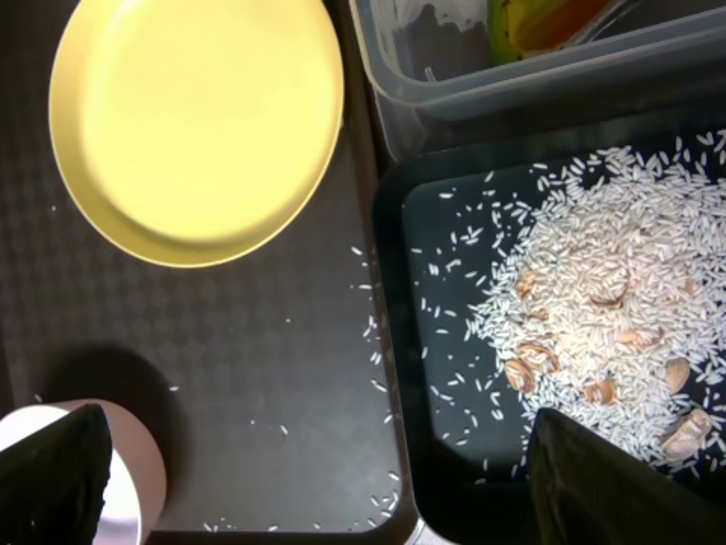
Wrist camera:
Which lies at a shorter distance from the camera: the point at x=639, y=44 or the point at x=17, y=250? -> the point at x=639, y=44
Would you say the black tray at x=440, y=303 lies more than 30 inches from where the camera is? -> no
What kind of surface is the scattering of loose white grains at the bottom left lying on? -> A dark, patterned tray
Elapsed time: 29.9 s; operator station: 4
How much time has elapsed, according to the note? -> The elapsed time is 29.9 s.
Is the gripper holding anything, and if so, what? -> Nothing, it looks empty
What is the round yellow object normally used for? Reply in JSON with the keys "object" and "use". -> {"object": "plate", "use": "serving or holding food"}
